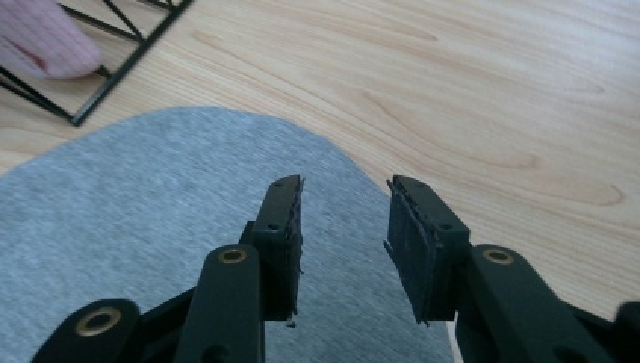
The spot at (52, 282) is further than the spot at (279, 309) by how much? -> That's about 7.0 cm.
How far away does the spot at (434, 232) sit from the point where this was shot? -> About 7.2 cm.
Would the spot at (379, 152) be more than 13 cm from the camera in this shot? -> yes
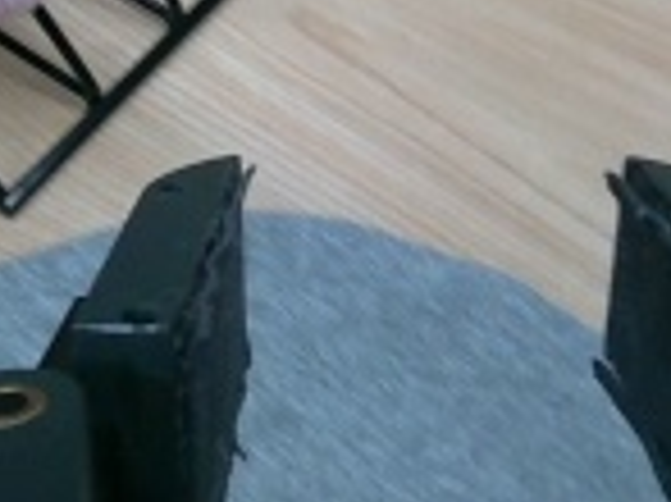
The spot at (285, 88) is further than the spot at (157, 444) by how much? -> That's about 17.2 cm.
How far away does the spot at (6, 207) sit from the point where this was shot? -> About 22.8 cm.
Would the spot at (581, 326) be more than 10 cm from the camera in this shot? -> yes
